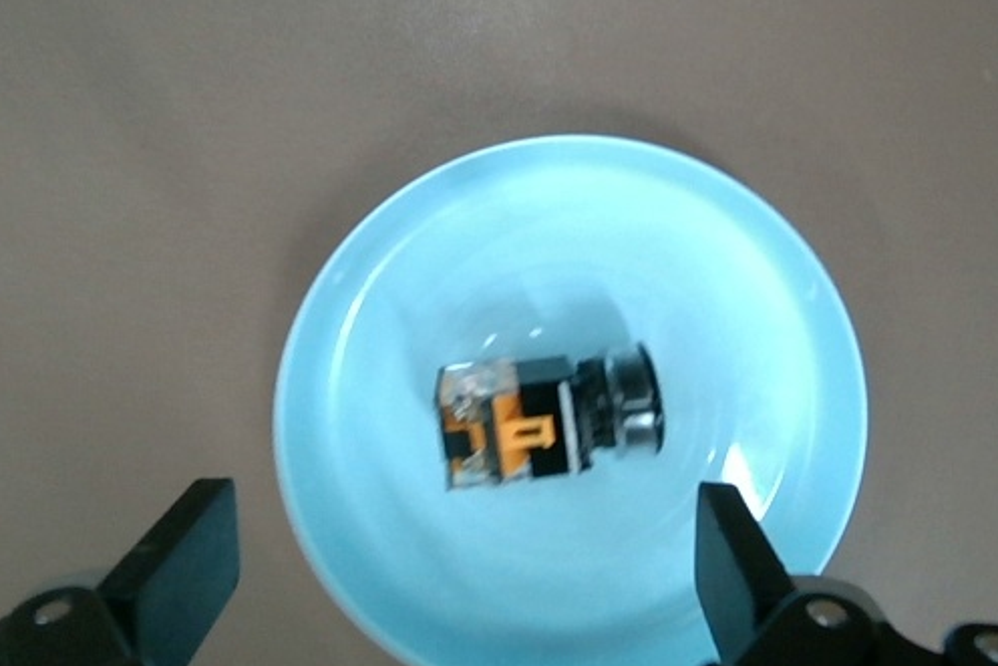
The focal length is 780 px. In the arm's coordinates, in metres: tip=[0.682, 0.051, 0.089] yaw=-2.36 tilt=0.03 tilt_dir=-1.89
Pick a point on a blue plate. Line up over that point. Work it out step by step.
Blue plate: pixel (546, 246)
Where the gripper would land: (474, 423)
Error right in the picture ~ 0.025 m
Error up in the picture ~ 0.050 m
Picture right, in the arm's axes = (cos(yaw), sin(yaw)) = (cos(-2.36), sin(-2.36)) = (-0.710, -0.704)
Picture up, in the arm's axes = (-sin(yaw), cos(yaw)) = (0.704, -0.710)
Move = error right * picture right + error up * picture up = 0.025 * (-0.710, -0.704) + 0.050 * (0.704, -0.710) = (0.017, -0.053) m
Target = tip + move = (0.682, 0.051) + (0.017, -0.053) = (0.699, -0.002) m
Distance to move = sqrt(0.017**2 + (-0.053)**2) = 0.056 m
Lined up already (within 0.02 m)? 0.056 >= 0.02, so no
